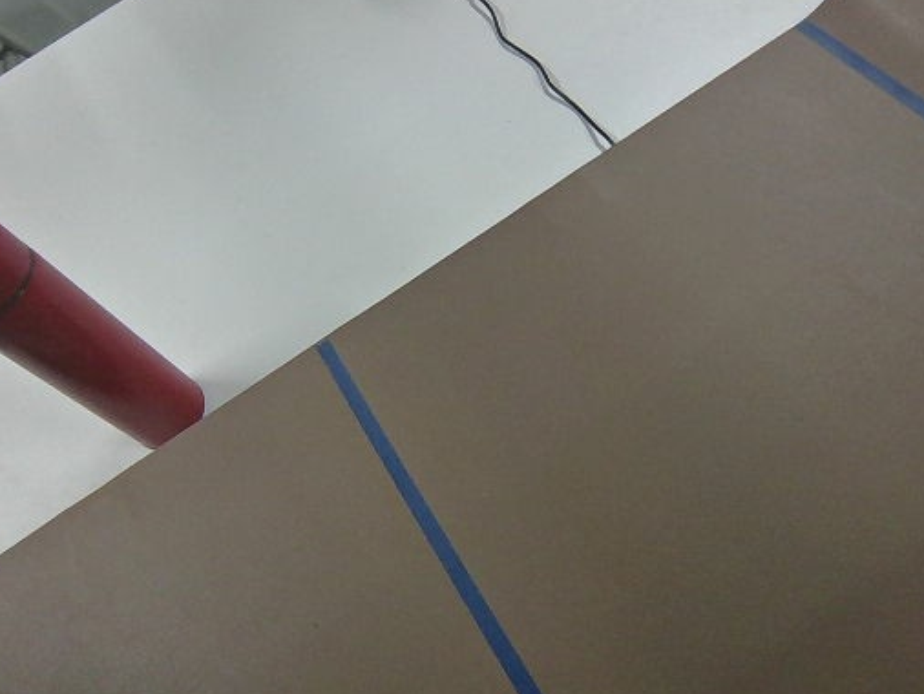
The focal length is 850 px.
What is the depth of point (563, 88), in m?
0.769
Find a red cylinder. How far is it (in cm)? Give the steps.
Position in the image: (4, 293)
Edges: (31, 371), (88, 298)
Size in the image = sqrt((88 - 31)**2 + (371 - 298)**2) = 93 px
Actual size ~ 6.3 cm
Depth = focal length * actual size / size in the image = 850 * 6.3 / 93 = 57.6 cm
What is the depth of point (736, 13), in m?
0.762
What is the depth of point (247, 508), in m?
0.516
